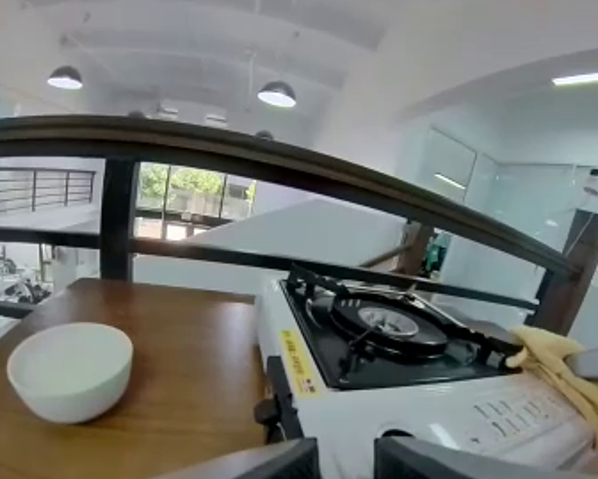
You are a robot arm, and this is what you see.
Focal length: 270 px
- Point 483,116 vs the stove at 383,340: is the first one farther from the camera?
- Yes.
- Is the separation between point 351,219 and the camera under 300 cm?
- Yes.
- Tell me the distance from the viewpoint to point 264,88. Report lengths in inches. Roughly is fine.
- 144 in.
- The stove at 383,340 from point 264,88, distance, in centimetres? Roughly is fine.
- 411 cm.
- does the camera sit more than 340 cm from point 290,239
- No.
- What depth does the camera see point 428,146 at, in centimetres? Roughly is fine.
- 338 cm.
